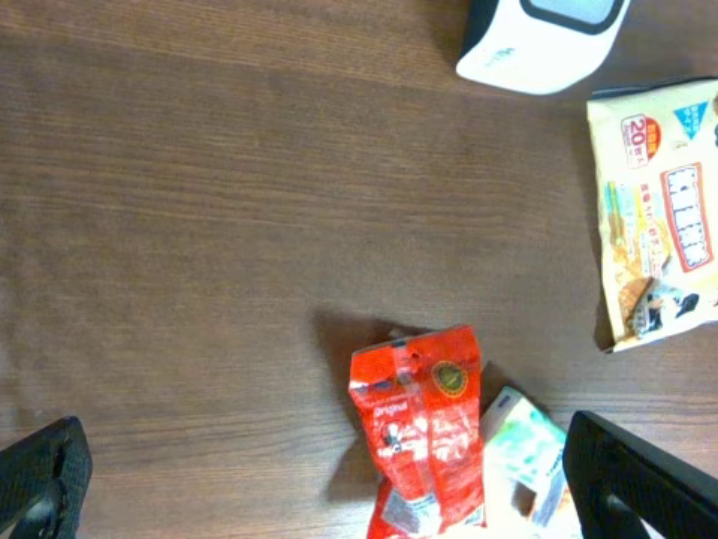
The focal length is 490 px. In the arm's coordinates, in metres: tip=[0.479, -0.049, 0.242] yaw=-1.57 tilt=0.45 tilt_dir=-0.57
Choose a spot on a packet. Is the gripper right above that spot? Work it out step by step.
Packet: at (663, 136)
Going straight down, the gripper lands at: (239, 288)
Offset right in the image ≈ 0.337 m
Offset up in the image ≈ 0.120 m
Image right, in the arm's axes = (cos(yaw), sin(yaw)) = (cos(-1.57), sin(-1.57)) = (0.001, -1.000)
Image up, in the arm's axes = (-sin(yaw), cos(yaw)) = (1.000, 0.001)
Move = offset right × image right + offset up × image up = 0.337 × (0.001, -1.000) + 0.120 × (1.000, 0.001) = (0.120, -0.337) m
Target = tip + move = (0.479, -0.049) + (0.120, -0.337) = (0.599, -0.386) m
Length of the move = √(0.120² + (-0.337)²) = 0.358 m
Lined up (within 0.02 m)? 0.358 ≥ 0.02, so no
